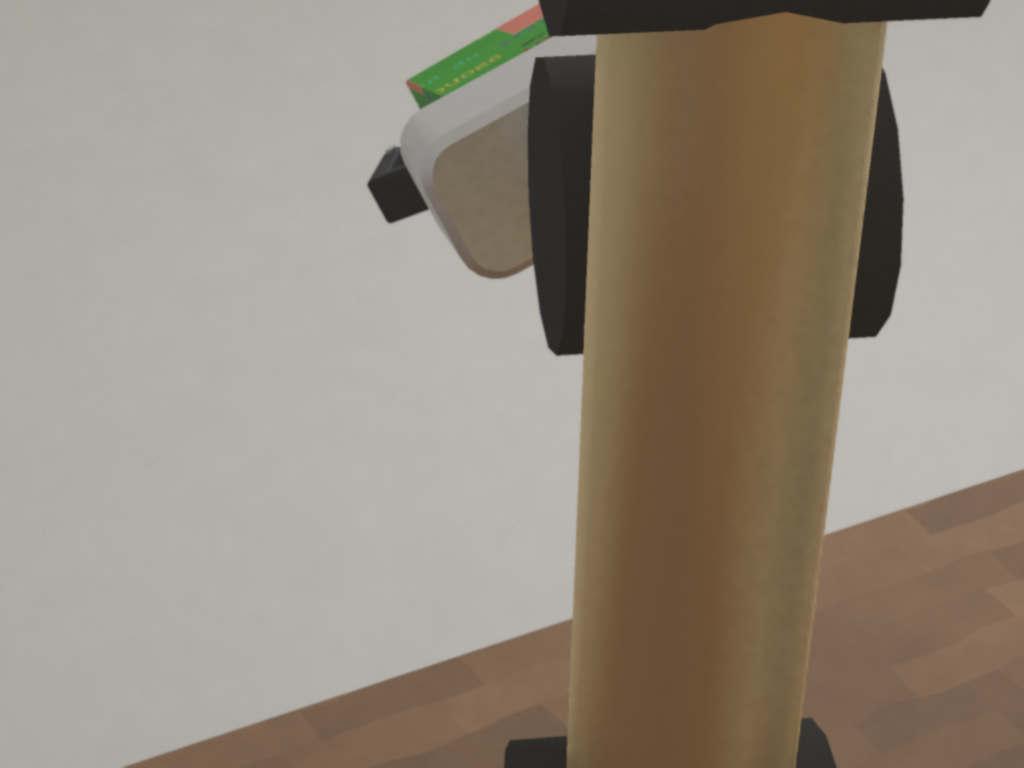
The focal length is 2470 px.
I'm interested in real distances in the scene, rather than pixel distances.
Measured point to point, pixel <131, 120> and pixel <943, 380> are 1004 mm apart.
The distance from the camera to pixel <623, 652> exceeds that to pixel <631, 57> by 106 mm.
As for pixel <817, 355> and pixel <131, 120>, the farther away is pixel <131, 120>.
